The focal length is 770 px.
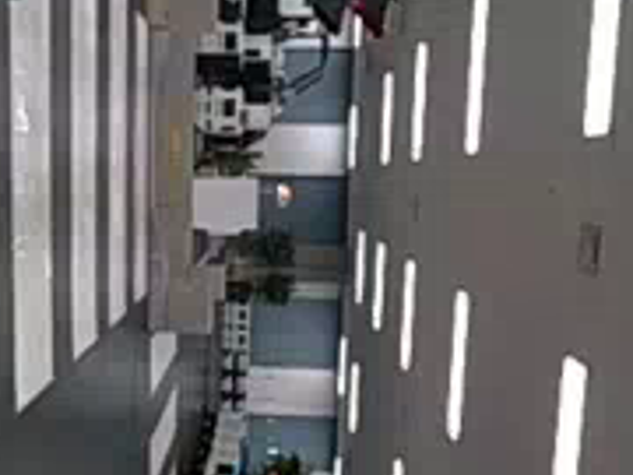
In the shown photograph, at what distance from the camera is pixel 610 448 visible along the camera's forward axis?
3.81 meters

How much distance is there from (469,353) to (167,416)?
3.23 meters

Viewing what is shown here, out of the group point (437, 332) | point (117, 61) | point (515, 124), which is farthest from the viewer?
point (437, 332)

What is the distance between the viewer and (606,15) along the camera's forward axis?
13.468 feet

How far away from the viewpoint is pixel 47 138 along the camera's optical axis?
341.3cm

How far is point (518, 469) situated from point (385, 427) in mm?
4716

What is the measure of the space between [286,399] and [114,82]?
9.30 m

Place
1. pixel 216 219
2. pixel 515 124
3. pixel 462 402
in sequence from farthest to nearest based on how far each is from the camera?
pixel 216 219
pixel 462 402
pixel 515 124

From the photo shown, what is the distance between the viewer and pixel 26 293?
3.13 meters

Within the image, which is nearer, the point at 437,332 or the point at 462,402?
the point at 462,402

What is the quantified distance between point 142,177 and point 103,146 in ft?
4.52

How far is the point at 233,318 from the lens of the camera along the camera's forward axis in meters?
13.34

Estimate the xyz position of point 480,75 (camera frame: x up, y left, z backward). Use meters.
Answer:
(1.252, -1.230, -6.347)

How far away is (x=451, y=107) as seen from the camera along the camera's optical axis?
23.941 feet

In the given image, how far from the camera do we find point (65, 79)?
3672mm

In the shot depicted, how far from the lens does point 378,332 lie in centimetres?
1073.2

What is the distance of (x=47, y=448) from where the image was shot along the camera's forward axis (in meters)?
3.48

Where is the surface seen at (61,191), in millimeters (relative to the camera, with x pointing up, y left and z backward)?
(230, 1261, -3649)

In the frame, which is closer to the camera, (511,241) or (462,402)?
(511,241)

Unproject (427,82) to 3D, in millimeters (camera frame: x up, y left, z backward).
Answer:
(1582, -1087, -8286)

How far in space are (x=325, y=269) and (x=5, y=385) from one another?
34.460 feet

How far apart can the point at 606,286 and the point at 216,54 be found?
5932 millimetres

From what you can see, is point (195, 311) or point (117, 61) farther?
point (195, 311)
